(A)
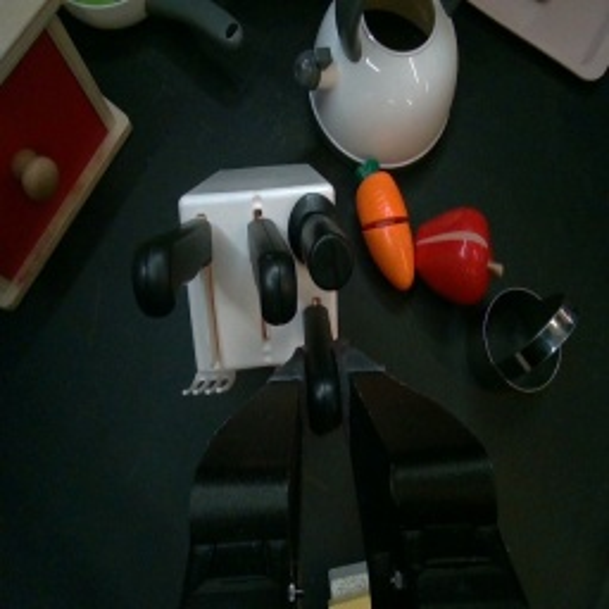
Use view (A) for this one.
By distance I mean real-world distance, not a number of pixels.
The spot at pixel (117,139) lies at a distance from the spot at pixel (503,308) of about 12.5 in.
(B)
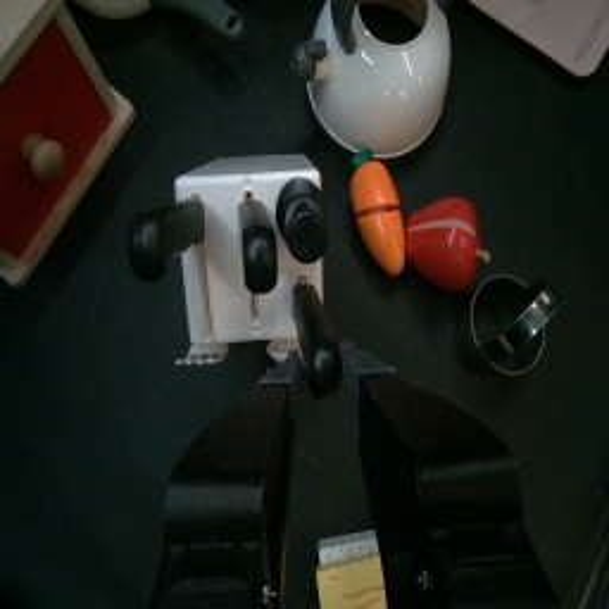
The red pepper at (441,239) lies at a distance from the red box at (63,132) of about 11.2 in.
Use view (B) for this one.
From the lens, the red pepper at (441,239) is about 10.8 in away.
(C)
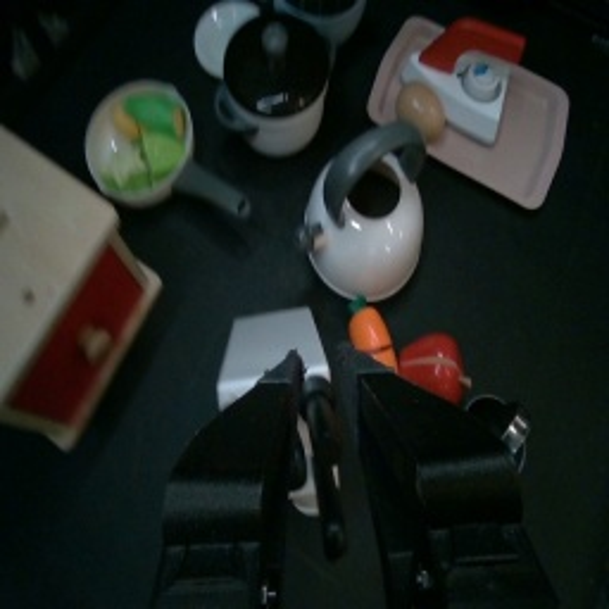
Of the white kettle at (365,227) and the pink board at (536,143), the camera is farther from the pink board.
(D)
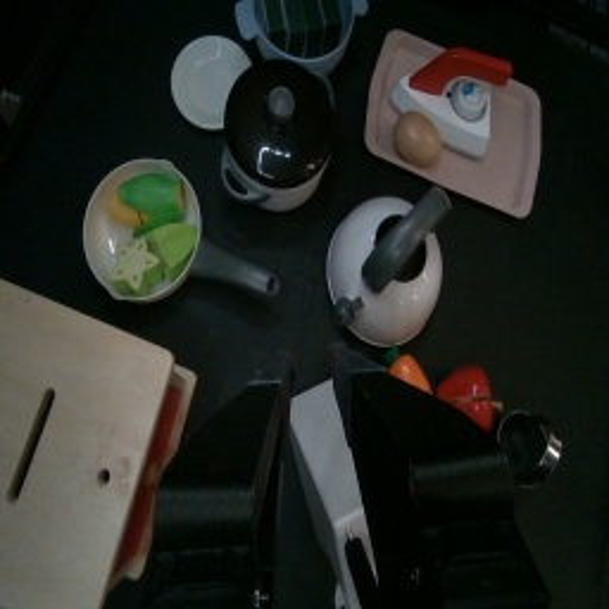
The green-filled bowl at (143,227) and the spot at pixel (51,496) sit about 8.7 in from each other.
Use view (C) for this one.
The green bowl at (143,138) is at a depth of 17.3 in.
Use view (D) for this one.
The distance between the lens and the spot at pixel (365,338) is 15.1 in.
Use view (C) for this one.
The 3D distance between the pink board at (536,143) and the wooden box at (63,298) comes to 19.8 in.
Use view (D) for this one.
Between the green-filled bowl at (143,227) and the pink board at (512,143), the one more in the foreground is the green-filled bowl.
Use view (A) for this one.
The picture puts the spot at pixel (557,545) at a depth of 10.3 in.
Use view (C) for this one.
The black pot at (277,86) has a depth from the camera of 15.7 in.
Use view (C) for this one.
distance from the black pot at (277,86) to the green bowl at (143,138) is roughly 6.6 in
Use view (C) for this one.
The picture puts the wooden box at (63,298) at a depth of 9.5 in.
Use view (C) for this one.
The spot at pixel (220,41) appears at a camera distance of 20.4 in.
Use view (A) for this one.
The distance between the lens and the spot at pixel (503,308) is 10.9 in.
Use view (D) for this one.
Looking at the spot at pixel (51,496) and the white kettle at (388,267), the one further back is the white kettle at (388,267).
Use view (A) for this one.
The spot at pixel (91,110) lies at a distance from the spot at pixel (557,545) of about 16.3 in.
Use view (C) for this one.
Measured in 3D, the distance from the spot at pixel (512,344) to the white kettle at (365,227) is 7.0 in.
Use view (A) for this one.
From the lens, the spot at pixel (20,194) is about 9.9 in away.
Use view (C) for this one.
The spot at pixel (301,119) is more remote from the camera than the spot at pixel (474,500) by 13.1 in.
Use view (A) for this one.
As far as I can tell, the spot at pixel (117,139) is 11.8 in from the camera.
